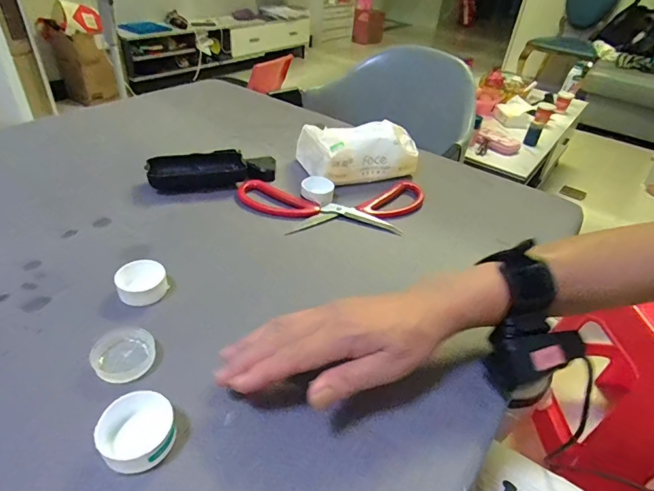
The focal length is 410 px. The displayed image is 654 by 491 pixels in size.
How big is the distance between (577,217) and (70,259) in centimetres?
60.1

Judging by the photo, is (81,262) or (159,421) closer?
(159,421)

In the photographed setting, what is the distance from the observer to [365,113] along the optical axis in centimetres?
132.9

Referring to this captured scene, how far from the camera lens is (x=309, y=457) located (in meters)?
0.26

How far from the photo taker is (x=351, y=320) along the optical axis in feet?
0.84

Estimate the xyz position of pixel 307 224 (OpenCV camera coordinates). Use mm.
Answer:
(-21, -24, 461)

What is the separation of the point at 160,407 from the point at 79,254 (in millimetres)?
206

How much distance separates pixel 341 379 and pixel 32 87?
8.300ft

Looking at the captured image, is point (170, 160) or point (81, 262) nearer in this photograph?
point (81, 262)

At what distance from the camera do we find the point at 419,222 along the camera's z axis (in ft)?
1.61

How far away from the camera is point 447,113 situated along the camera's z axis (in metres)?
1.20

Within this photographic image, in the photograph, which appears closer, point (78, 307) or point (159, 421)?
point (159, 421)

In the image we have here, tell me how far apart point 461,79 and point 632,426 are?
0.87 m

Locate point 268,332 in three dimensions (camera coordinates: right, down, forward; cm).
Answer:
(-3.9, 5.8, 27.4)

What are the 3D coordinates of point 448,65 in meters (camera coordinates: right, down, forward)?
(0.320, -0.475, 1.094)

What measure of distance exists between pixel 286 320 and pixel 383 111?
3.747 ft

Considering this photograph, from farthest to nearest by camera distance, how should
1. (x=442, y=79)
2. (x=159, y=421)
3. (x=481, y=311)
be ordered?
(x=442, y=79), (x=481, y=311), (x=159, y=421)

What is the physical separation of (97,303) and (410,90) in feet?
3.54

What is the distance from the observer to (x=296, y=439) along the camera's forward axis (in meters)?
0.27

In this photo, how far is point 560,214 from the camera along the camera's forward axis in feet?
1.83

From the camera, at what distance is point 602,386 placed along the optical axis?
120.6 centimetres

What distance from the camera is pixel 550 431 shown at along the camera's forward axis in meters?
0.93

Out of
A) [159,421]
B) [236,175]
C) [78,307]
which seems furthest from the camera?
[236,175]
